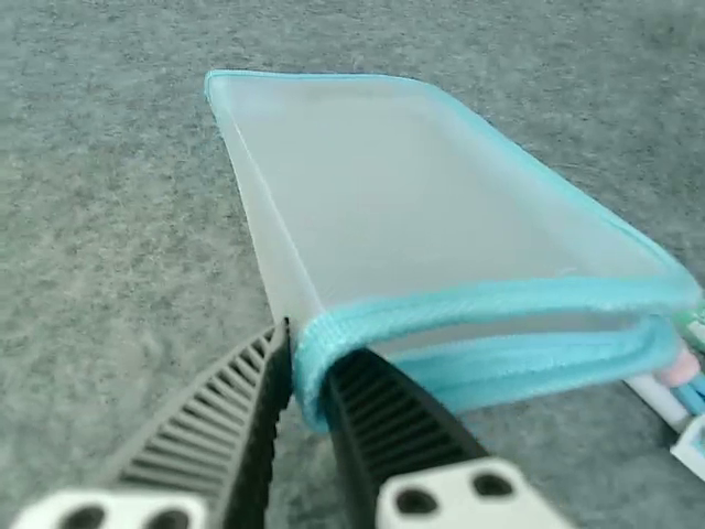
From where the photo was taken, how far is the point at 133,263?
0.749 ft

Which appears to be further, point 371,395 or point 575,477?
point 575,477

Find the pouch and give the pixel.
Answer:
(442, 220)

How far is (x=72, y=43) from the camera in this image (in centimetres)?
33.1

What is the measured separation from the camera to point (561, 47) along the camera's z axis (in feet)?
1.266

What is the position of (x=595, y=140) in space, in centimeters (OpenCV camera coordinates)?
(15.3, -8.0, 31.5)

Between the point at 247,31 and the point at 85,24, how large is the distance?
11.1 cm

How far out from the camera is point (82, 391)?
0.190m

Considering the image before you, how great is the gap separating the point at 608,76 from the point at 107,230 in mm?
352

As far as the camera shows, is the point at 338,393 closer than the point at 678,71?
Yes

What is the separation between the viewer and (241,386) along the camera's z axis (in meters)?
0.101

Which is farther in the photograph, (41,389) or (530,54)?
(530,54)

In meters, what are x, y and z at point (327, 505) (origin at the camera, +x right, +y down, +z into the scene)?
(-0.008, 0.082, 0.172)

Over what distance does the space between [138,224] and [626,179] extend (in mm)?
270

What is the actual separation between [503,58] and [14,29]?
344mm

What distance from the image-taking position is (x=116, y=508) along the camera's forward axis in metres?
0.071

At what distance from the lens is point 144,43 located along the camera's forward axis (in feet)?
1.114

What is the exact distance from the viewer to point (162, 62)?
32.8 centimetres
